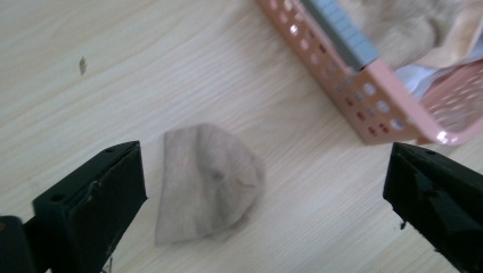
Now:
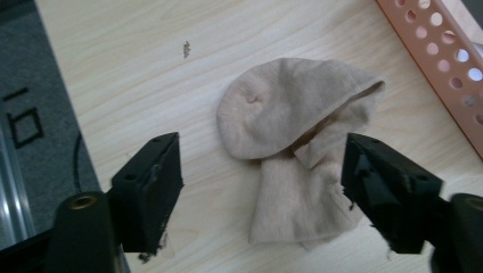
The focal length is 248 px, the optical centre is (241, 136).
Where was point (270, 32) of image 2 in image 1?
[165, 41]
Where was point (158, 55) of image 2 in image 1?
[54, 74]
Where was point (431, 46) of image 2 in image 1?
[303, 41]
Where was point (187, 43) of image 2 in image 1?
[83, 59]
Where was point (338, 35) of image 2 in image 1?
[229, 38]
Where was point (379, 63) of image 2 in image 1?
[268, 60]
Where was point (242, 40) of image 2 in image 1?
[138, 51]
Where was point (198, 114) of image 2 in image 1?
[102, 128]
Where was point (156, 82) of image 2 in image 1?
[54, 102]
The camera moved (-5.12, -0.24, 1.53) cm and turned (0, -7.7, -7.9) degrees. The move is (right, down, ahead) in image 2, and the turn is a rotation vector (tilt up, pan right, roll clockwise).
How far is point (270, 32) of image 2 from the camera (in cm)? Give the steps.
Same point in image 1: (165, 41)
Lens distortion: small
With the camera's turn undone = (165, 41) rotated by (0, 7.7, 7.9) degrees = (213, 37)
Shift in x = 213 − 270 = -57 px
Pixels from centre = 213 − 241 = -28 px
Depth = (focal length × move right − pixels from centre × move ahead) / shift = (248 × (-5.12) − (-28) × 1.53) / (-57) = (-1269.76 − (-42.84)) / (-57) = -1226.92 / (-57) = 21.5 cm
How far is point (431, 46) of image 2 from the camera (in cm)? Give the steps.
Same point in image 1: (303, 41)
Lens distortion: small
With the camera's turn undone = (303, 41) rotated by (0, 7.7, 7.9) degrees = (353, 49)
Shift in x = 353 − 431 = -78 px
Pixels from centre = 353 − 241 = 112 px
Depth = (focal length × move right − pixels from centre × move ahead) / shift = (248 × (-5.12) − 112 × 1.53) / (-78) = (-1269.76 − 171.36) / (-78) = -1441.12 / (-78) = 18.5 cm
